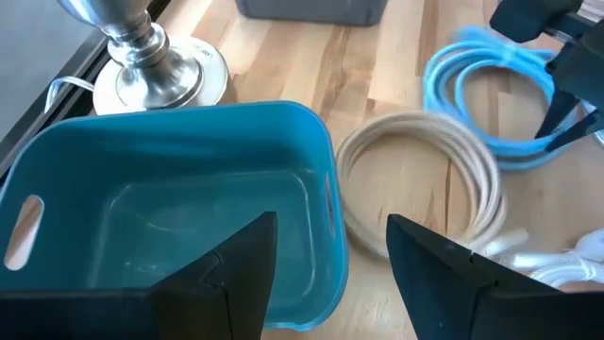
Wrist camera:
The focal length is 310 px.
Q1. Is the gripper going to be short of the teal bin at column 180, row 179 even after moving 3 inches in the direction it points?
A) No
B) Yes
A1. B) Yes

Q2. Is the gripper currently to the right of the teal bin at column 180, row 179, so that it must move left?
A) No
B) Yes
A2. B) Yes

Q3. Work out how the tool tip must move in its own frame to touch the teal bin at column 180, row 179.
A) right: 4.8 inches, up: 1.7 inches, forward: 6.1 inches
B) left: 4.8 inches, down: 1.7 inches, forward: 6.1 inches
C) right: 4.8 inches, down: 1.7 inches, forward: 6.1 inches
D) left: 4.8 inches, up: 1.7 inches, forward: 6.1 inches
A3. B) left: 4.8 inches, down: 1.7 inches, forward: 6.1 inches

